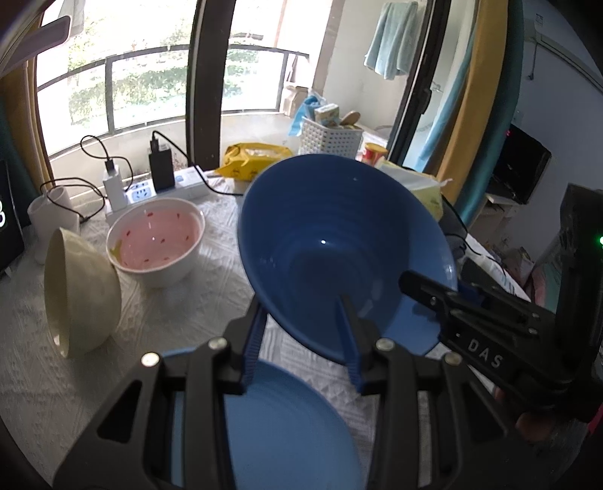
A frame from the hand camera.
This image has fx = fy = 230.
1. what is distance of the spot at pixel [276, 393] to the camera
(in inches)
6.2 in
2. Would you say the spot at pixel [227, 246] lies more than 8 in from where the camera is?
yes
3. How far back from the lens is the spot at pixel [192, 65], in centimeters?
32.6 cm
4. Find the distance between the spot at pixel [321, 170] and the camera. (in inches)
7.5 in
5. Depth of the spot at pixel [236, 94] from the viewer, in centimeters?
164.9 cm
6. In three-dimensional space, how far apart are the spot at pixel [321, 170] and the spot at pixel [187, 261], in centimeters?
15.2 cm
